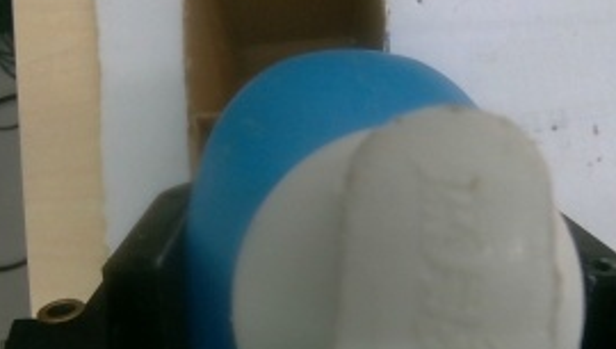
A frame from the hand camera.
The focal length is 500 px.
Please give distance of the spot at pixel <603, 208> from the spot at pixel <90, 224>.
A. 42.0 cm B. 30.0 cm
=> A
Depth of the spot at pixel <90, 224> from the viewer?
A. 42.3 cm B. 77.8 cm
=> A
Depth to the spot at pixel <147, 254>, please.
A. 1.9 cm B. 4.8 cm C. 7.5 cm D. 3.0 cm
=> C
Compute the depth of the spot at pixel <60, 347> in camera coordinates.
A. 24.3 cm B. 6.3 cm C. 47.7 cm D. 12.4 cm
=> B
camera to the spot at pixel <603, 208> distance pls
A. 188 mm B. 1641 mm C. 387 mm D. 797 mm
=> C
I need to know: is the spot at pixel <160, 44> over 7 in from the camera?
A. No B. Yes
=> B
